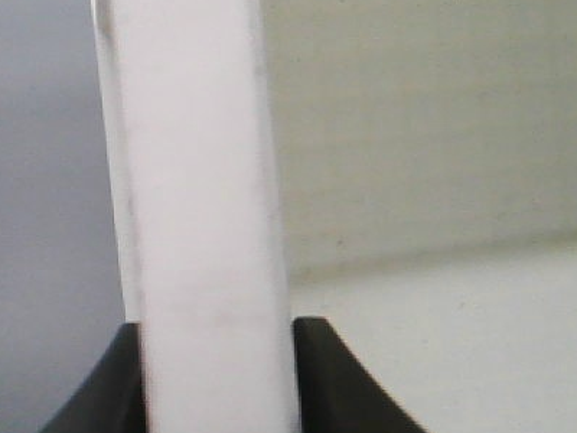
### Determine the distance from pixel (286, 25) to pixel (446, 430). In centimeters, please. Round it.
18 centimeters or so.

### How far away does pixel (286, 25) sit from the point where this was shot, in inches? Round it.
About 12 inches.

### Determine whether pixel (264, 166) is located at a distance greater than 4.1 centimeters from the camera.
yes

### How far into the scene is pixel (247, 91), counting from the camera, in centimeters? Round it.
It's roughly 9 centimeters from the lens.

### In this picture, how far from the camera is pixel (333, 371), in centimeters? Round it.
Depth: 10 centimeters.

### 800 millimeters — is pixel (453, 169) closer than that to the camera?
yes

